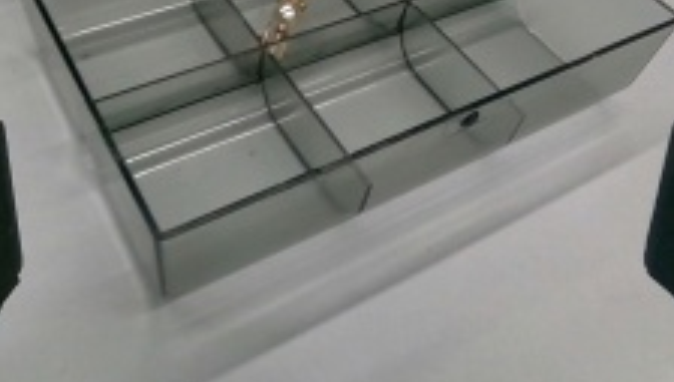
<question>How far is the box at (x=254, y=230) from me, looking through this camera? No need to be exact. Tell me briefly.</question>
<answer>It's about 16 cm away.</answer>
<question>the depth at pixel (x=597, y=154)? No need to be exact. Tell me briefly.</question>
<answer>Somewhere near 24 cm.</answer>
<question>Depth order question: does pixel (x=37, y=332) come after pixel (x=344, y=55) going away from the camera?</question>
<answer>no</answer>
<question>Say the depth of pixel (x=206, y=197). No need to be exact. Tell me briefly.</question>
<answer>Pixel (x=206, y=197) sits about 20 cm away.</answer>
